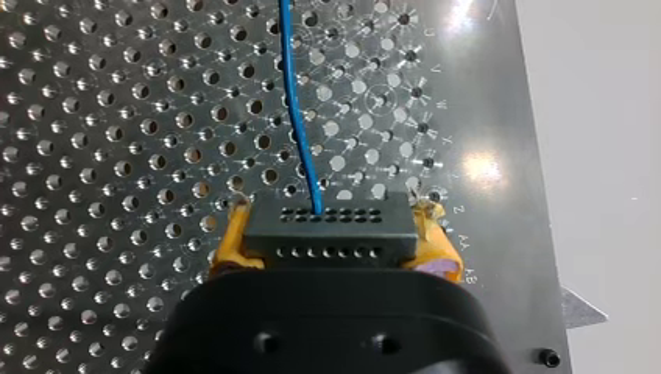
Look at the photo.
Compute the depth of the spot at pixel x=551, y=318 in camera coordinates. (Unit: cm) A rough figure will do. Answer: About 29 cm.
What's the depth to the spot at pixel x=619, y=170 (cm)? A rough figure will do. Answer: About 30 cm.
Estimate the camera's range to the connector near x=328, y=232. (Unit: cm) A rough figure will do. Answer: About 11 cm.
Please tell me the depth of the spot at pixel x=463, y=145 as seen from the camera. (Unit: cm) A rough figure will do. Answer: About 28 cm.
